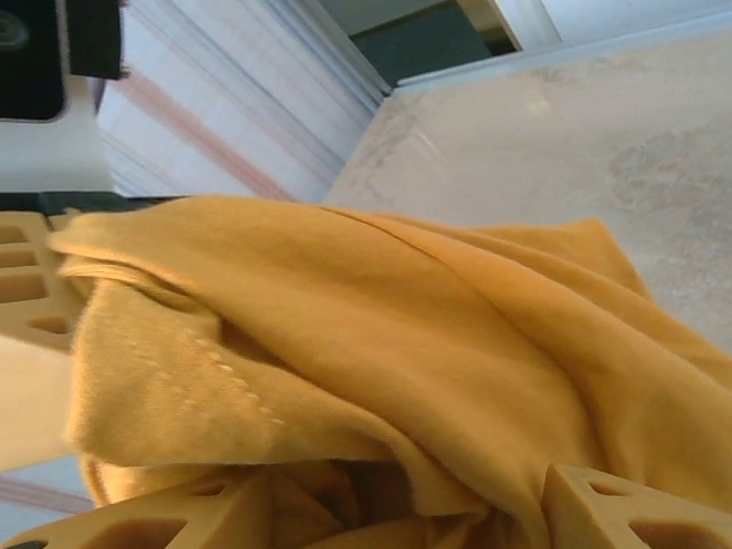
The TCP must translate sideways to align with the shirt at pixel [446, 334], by 0.008 m right.
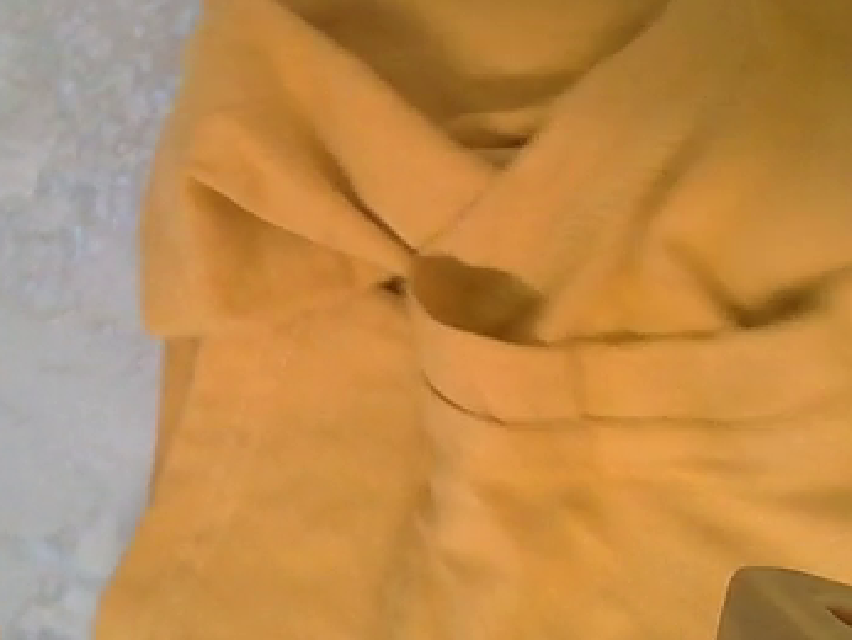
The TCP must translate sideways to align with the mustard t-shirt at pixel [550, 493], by 0.041 m right.
